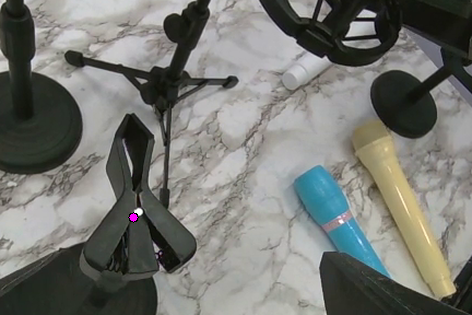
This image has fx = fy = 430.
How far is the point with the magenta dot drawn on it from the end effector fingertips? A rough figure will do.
2 in
